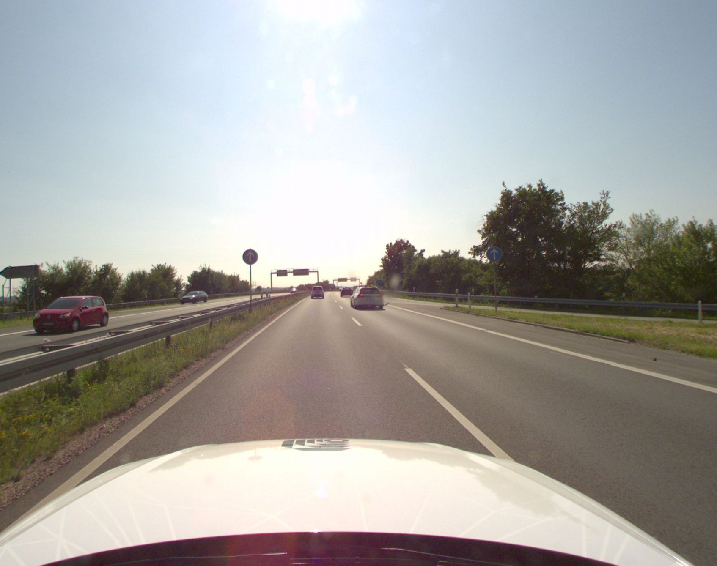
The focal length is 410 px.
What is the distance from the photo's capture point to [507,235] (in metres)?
35.2

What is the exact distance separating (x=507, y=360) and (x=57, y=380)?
775 cm

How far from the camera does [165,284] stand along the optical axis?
53241 mm

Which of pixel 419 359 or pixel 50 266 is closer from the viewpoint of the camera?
pixel 419 359

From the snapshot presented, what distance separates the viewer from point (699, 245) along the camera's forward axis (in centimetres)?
2658

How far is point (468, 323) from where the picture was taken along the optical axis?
53.2 ft

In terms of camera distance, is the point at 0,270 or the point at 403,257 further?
the point at 403,257

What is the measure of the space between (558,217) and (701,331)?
1833 centimetres

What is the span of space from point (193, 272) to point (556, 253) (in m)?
61.5

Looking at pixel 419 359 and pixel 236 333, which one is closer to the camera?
pixel 419 359

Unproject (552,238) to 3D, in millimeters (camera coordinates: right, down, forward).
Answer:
(13729, -3199, 31636)

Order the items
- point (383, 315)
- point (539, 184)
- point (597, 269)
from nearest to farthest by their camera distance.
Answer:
point (383, 315), point (597, 269), point (539, 184)

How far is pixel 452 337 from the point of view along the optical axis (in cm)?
1193

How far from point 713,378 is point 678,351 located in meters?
3.16

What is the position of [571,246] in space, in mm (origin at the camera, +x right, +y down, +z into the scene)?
(14518, -2514, 30638)

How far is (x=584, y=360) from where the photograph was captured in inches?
334

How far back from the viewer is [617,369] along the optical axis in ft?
25.0

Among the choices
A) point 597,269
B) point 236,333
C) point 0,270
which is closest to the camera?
point 236,333

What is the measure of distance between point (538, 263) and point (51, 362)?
3403 cm

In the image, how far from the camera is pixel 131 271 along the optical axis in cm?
4991

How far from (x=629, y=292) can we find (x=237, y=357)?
3047cm

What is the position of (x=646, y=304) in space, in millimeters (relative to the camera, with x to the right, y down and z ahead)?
(16328, 1218, 25871)

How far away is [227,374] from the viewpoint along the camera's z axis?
22.5 feet
